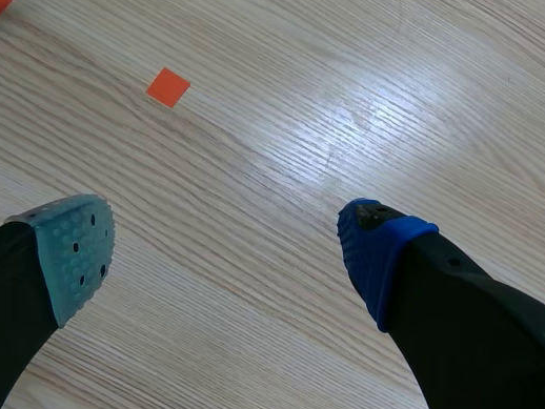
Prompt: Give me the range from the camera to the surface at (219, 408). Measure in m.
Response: Roughly 0.228 m from the viewpoint.

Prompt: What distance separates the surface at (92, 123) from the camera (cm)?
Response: I'd estimate 24.0 cm.

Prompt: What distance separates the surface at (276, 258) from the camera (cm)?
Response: Looks like 24.9 cm.

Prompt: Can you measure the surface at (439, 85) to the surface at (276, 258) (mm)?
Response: 165 mm or so.

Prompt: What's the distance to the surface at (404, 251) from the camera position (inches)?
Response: Approximately 3.9 in.

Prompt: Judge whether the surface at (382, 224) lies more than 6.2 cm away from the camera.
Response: yes

